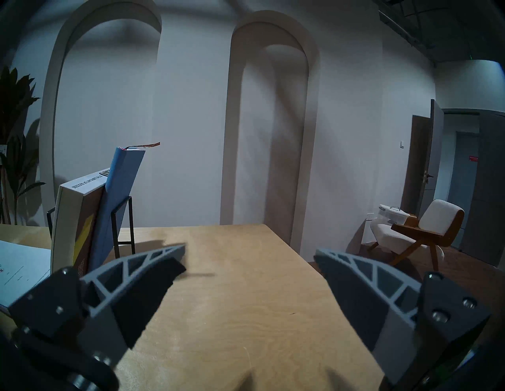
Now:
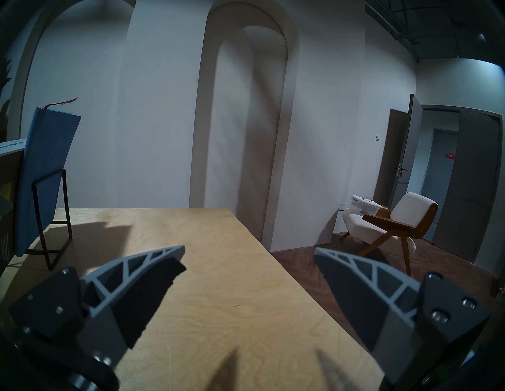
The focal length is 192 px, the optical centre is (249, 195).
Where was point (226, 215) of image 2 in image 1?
[265, 231]
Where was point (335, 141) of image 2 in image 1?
[360, 152]
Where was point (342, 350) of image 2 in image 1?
hidden
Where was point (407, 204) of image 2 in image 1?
[434, 211]
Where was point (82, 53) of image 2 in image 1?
[113, 77]
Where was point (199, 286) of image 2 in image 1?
[258, 297]
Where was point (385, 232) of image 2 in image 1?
[414, 241]
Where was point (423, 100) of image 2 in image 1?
[443, 104]
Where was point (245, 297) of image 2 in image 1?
[299, 306]
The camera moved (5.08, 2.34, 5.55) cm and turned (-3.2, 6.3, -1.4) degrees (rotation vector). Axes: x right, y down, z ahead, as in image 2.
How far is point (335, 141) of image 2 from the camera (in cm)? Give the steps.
Same point in image 1: (360, 152)
Lens distortion: small
With the camera's turn undone = (360, 152) rotated by (3.2, -6.3, 1.4) degrees = (336, 146)
Shift in y = 146 - 141 = 5 px, too small to triangulate
Estimated depth ≈ 186.7 cm
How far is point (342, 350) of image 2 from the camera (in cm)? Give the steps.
Same point in image 1: hidden, so can't triangulate
Estimated depth ≈ 19.5 cm
